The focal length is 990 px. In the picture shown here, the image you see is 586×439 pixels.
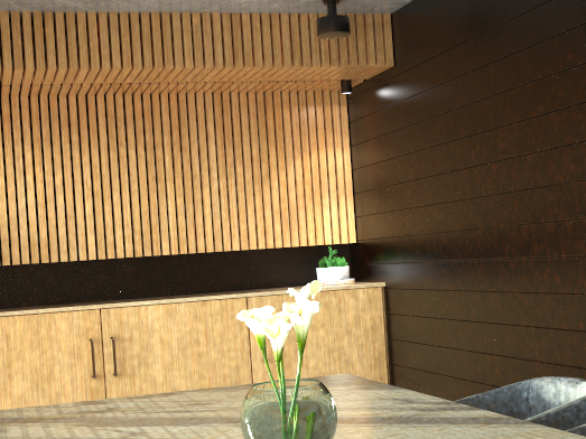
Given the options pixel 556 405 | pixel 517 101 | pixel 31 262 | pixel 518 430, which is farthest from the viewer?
pixel 31 262

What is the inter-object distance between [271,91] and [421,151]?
1.83 metres

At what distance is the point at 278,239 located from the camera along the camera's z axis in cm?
905

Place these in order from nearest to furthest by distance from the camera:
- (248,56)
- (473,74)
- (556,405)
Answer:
(556,405), (473,74), (248,56)

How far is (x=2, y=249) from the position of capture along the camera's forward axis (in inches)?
328

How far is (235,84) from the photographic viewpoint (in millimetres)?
8588

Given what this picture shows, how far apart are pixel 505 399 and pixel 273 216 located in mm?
4777

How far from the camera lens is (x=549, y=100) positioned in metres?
6.07

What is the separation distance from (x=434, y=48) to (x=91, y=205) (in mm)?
3204

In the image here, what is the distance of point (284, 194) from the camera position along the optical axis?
29.8ft

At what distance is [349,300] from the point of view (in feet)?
28.1

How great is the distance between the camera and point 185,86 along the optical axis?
856cm

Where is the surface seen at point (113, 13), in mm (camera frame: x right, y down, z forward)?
(-1359, -1556, 7575)

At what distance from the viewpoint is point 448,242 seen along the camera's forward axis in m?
7.46

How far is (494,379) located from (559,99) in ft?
6.73

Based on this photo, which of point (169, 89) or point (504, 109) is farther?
point (169, 89)

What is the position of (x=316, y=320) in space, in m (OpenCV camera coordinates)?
(0.20, 0.87, 8.48)

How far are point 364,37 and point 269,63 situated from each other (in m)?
0.85

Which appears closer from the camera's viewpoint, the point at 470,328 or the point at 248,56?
the point at 470,328

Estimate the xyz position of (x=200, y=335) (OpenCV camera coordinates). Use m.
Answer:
(-0.77, 0.96, 8.17)

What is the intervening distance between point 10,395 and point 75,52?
270cm

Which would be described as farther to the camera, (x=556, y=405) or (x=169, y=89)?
(x=169, y=89)

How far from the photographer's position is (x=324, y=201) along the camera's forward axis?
9197 millimetres
